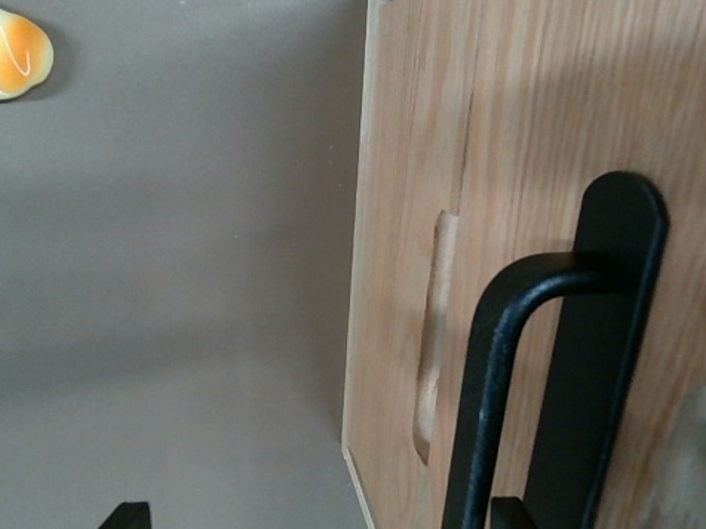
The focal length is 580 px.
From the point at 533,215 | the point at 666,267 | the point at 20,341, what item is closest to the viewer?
the point at 666,267

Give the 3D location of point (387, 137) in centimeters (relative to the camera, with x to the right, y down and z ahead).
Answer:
(2.0, -7.2, 33.2)

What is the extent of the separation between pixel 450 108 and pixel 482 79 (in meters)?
0.031

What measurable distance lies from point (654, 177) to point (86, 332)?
353 mm

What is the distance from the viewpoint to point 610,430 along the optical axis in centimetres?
13.9

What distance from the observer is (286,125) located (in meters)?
0.367

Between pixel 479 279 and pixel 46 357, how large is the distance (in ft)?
0.988

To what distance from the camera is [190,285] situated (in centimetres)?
38.3

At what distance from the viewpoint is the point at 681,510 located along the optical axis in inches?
4.69

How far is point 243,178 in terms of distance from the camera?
371 mm

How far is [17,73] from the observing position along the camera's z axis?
0.303 metres

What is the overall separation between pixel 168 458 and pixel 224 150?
0.228m

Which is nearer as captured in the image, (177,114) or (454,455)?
(454,455)

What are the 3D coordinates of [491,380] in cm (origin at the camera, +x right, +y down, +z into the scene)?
(3.3, 2.8, 13.6)

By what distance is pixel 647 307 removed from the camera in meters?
0.129

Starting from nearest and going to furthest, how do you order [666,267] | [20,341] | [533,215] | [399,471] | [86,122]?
1. [666,267]
2. [533,215]
3. [399,471]
4. [86,122]
5. [20,341]

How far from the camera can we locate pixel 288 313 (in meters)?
0.405

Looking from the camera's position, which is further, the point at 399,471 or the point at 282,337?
the point at 282,337

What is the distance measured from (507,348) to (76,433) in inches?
14.24

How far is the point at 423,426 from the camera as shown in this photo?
0.908 feet

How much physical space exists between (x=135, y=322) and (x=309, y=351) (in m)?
0.121

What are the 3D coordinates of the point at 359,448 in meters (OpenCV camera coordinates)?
(0.005, 0.131, 0.401)

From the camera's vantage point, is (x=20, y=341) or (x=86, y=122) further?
(x=20, y=341)
